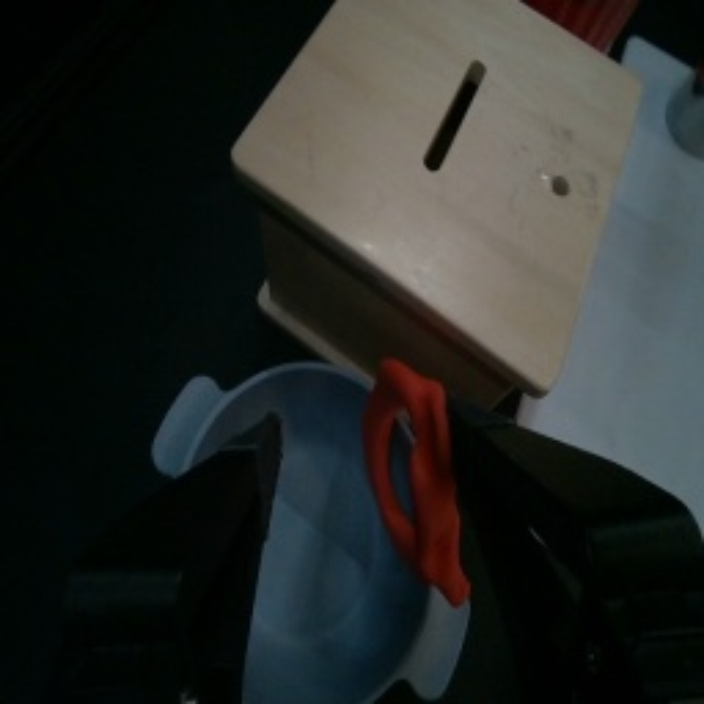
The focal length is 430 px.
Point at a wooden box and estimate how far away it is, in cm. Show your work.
Location: (441, 180)
Edge pixels: (244, 130), (598, 235)
Span in pixels = √((598 − 244)² + (235 − 130)²) = 369 px
True span ≈ 15.8 cm
Distance = focal length × true span / span in pixels = 430 × 15.8 / 369 = 18.4 cm
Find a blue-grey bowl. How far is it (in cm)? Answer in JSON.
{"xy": [298, 540], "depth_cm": 23.6}
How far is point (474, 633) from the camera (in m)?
0.236
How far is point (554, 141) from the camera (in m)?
0.201
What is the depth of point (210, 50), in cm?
34.3
